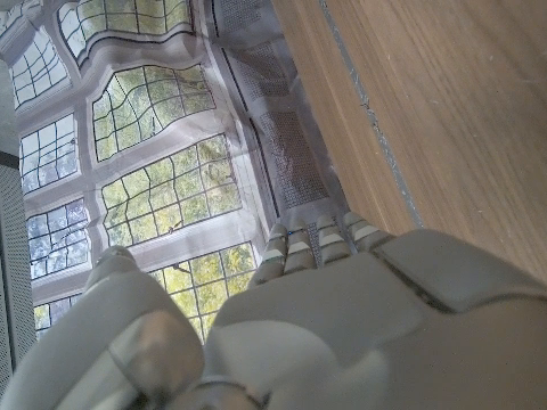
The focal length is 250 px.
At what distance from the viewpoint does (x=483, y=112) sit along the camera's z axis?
16.8 centimetres

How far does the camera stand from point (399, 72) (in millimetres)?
237

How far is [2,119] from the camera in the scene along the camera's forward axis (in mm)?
1150

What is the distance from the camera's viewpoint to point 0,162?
4.276 feet

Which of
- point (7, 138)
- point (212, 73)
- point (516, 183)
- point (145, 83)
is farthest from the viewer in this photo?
point (7, 138)

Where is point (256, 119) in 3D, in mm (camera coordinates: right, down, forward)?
(-40, -177, 571)

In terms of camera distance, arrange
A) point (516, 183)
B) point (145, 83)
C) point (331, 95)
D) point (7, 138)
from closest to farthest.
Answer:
point (516, 183) → point (331, 95) → point (145, 83) → point (7, 138)

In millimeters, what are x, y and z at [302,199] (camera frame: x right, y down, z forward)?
(58, -9, 534)

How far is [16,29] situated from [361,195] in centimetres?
108.7

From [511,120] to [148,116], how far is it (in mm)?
619

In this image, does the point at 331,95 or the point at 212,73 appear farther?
the point at 212,73

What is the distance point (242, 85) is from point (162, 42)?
0.260 meters

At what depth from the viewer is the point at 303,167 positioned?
555mm

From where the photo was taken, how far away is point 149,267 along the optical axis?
1.797 ft

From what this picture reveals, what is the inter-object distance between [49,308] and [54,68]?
24.49 inches

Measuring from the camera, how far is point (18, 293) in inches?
45.50

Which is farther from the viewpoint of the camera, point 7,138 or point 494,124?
point 7,138

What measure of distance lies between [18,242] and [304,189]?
1611 mm

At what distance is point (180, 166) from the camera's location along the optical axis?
558 millimetres

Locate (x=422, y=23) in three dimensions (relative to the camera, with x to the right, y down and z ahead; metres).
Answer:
(0.105, -0.119, 0.193)

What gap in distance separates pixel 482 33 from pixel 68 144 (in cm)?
82.8

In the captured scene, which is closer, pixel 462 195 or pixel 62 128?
pixel 462 195

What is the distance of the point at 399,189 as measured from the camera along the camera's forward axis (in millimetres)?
309
